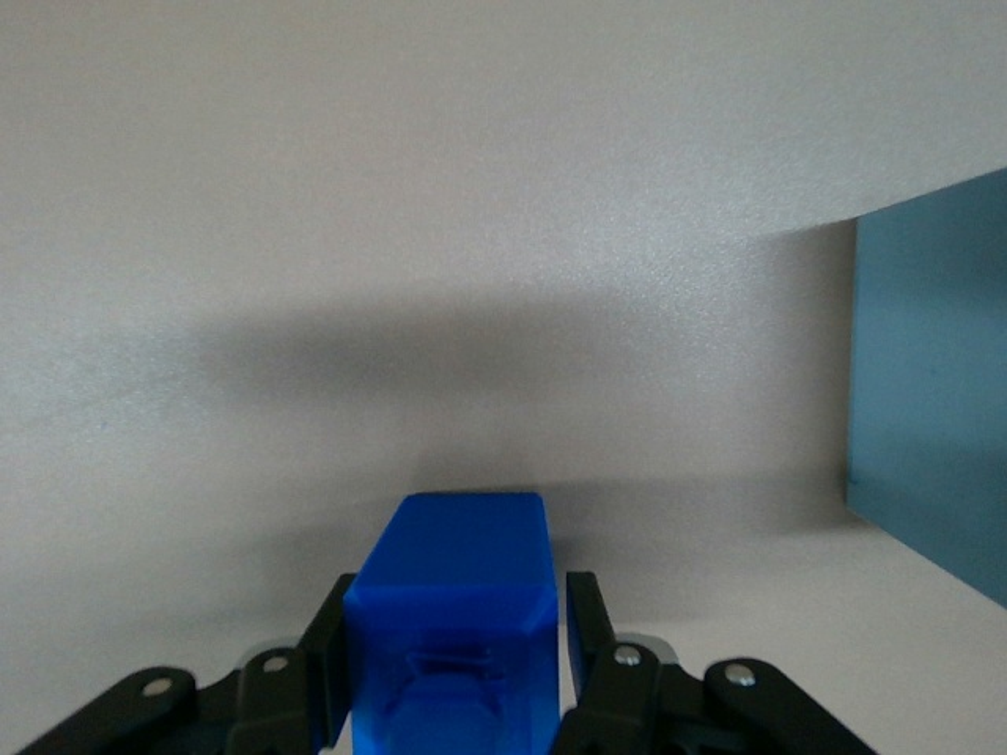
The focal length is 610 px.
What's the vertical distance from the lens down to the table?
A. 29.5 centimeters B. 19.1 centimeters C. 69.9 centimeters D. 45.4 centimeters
B
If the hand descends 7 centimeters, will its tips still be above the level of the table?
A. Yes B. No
B
